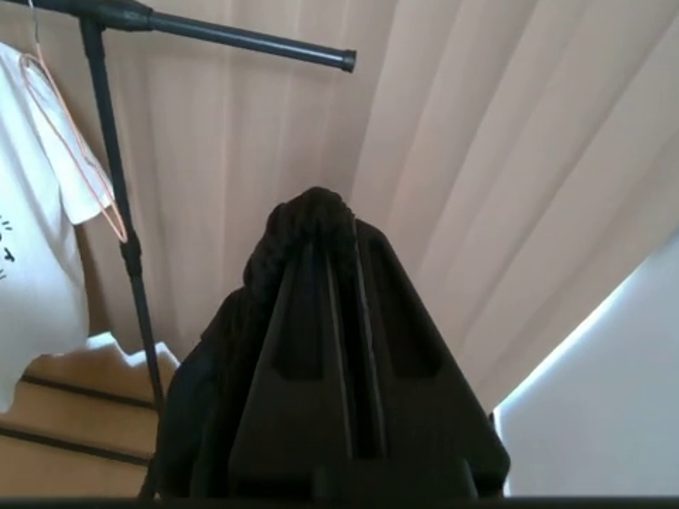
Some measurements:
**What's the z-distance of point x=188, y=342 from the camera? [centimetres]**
Roughly 131.9 centimetres.

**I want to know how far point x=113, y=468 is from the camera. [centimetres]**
Depth: 120.2 centimetres.

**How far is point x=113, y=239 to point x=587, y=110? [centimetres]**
About 98.0 centimetres apart.

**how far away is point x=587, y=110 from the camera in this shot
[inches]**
Estimated at 30.0 inches.

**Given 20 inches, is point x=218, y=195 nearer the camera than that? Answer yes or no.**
No

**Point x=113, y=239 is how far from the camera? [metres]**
It's about 1.036 metres away.

